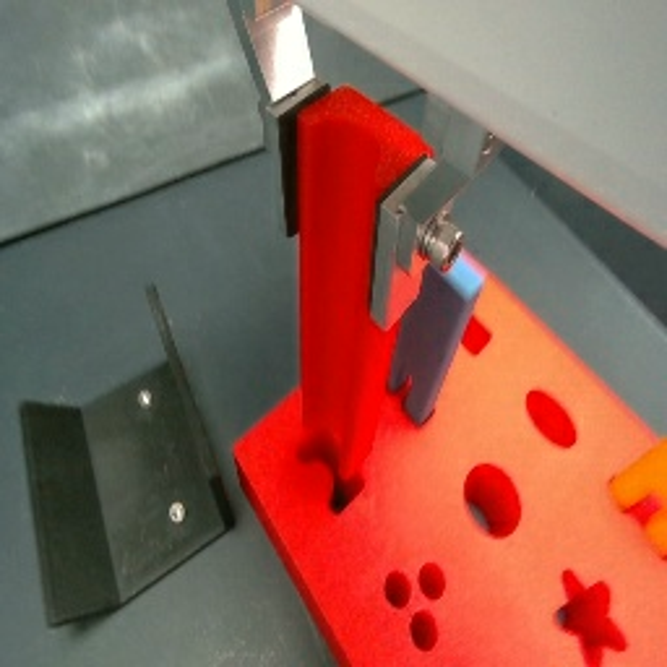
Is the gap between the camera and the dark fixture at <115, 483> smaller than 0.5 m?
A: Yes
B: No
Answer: A
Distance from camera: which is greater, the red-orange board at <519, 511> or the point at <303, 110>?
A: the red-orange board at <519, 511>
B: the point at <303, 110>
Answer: A
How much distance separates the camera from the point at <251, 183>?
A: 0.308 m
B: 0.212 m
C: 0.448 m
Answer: C
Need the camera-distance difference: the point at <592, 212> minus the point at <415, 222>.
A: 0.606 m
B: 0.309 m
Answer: B
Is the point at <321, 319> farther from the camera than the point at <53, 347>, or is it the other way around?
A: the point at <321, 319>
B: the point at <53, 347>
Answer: B
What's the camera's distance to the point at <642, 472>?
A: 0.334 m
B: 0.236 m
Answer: B
